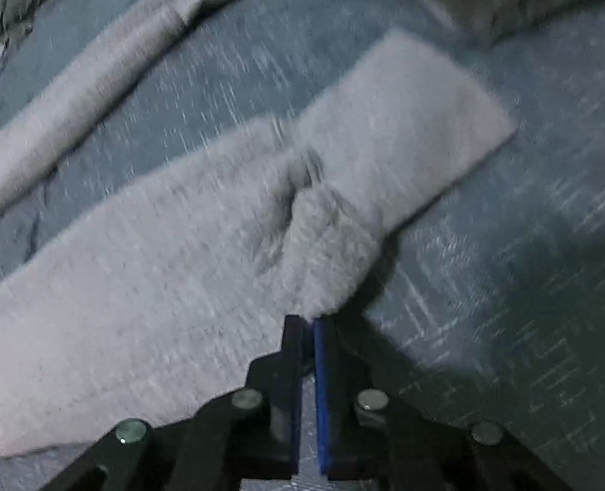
i need the depth for the spot at (405, 188)
Answer in centimetres. Digits only. -> 13.5
What's the depth of the spot at (221, 386) in this frame, in centimetres? Digits only. -> 14.3
Give the 3D distance separating the spot at (221, 386) and the spot at (405, 188). Answer in centimetres. Digits only. -> 10.9
From this vantage point, how far off is the spot at (436, 224), in centimetres? Digits only. -> 13.0
